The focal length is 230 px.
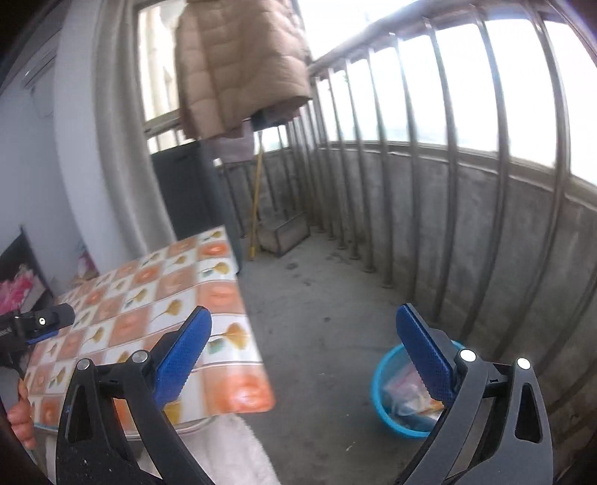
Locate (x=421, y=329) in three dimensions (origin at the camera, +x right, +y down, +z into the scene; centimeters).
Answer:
(4.7, 3.4, 8.2)

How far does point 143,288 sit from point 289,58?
32.55 inches

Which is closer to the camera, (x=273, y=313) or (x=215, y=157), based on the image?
(x=273, y=313)

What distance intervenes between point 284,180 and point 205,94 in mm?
1041

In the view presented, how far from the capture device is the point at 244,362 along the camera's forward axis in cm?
22.9

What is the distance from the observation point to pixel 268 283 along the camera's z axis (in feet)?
3.727

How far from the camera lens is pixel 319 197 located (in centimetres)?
146.2

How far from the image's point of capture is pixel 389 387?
408mm

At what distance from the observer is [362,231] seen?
1.113 m

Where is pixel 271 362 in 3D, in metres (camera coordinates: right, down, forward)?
(-0.116, 0.397, 0.718)

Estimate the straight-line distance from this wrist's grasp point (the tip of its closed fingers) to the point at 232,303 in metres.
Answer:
0.233

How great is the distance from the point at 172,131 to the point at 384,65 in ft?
4.597

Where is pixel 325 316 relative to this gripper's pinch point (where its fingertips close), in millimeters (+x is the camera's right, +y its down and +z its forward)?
(79, 236, 749)

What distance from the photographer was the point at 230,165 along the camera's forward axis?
1.520 m

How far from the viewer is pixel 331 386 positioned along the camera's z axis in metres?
0.598

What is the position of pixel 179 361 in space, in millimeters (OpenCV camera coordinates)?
(-49, 44, 71)

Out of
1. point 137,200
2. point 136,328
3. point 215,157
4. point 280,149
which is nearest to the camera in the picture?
point 136,328

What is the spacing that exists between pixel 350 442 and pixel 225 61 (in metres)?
1.352

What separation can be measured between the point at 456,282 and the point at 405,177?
0.403 meters

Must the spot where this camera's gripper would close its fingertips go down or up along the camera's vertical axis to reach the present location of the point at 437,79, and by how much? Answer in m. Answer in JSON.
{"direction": "up", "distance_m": 0.474}

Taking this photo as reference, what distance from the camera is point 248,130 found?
3.176 feet

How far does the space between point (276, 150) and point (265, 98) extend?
0.969 meters

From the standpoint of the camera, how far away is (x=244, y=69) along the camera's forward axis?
2.185 ft

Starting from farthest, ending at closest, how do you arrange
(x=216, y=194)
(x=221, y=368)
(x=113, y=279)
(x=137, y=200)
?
(x=216, y=194) → (x=137, y=200) → (x=113, y=279) → (x=221, y=368)

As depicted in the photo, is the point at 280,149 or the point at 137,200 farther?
the point at 280,149

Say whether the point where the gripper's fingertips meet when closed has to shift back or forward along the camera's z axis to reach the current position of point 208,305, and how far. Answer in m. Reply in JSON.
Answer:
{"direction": "forward", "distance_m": 0.189}

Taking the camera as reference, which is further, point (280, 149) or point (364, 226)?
point (280, 149)
